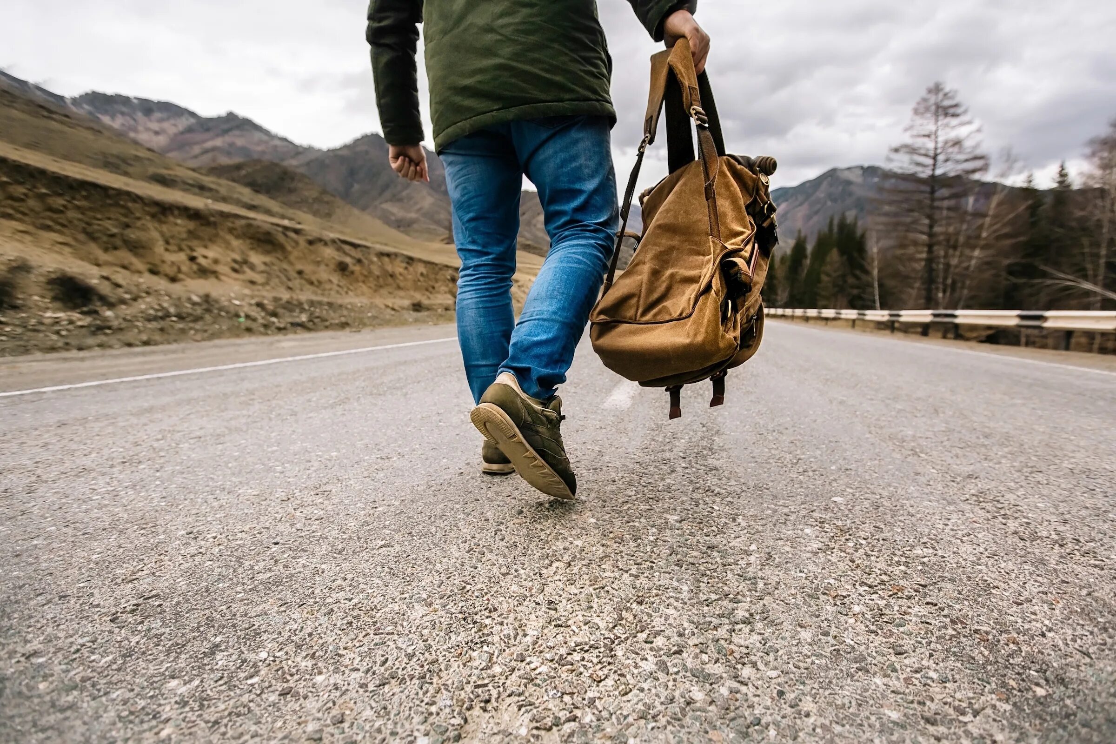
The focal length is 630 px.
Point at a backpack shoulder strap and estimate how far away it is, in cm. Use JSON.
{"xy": [694, 110], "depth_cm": 125.2}
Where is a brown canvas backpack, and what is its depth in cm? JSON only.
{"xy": [690, 250], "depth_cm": 125.6}
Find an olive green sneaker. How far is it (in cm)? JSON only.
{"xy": [527, 435], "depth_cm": 118.5}
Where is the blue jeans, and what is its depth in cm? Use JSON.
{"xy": [495, 232], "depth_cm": 148.5}
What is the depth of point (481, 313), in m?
1.435
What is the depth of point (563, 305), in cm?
128.2
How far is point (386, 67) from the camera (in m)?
1.576
